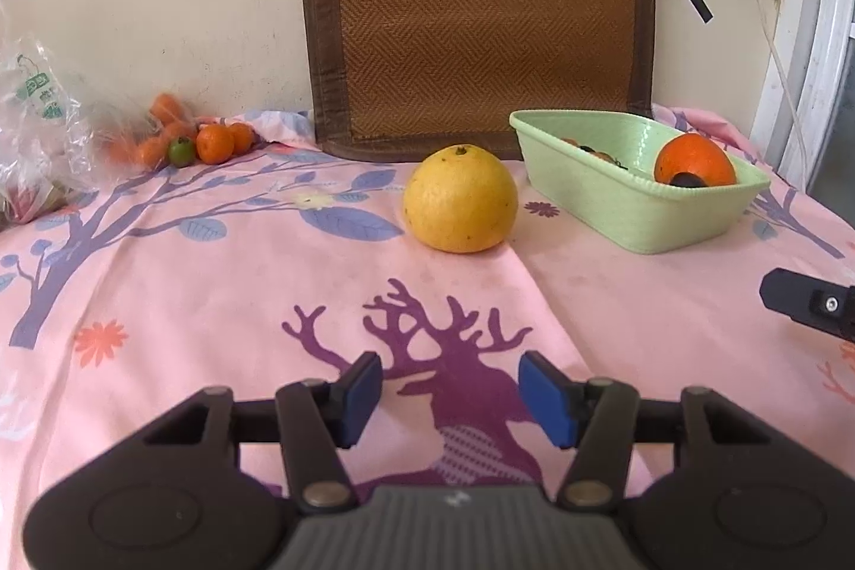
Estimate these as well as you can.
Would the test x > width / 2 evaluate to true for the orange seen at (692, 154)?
Yes.
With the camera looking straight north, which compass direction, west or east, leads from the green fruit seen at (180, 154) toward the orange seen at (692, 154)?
East.
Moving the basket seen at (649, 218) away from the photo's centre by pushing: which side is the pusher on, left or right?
Left.
